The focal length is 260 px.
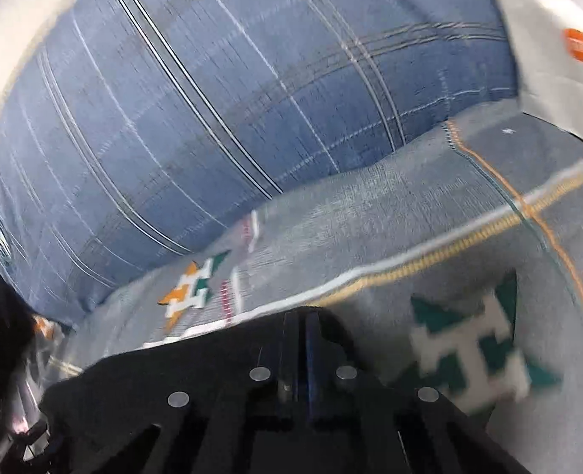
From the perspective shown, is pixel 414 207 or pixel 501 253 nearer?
pixel 501 253

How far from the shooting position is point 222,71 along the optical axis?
20.9 centimetres

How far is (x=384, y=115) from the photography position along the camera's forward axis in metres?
0.231

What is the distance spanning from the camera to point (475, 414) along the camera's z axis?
0.082 meters

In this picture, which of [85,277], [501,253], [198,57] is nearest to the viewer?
[501,253]

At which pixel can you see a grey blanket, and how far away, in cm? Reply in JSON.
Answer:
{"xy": [399, 225], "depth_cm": 17.5}

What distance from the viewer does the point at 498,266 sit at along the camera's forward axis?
4.69 inches

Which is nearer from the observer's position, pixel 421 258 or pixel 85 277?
pixel 421 258

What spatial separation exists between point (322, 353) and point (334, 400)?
24mm

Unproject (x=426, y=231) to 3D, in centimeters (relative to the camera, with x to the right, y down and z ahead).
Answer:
(9.2, -0.5, 16.1)

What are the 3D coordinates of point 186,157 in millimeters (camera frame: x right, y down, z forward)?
(-111, -86, 252)

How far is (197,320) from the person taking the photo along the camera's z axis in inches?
8.50

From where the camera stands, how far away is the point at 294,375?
7.9 cm

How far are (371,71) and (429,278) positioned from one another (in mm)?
196

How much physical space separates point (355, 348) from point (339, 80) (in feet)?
0.741

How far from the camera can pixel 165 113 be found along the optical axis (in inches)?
8.94

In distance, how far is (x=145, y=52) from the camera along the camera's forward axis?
0.193 m

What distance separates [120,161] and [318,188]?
0.231 m
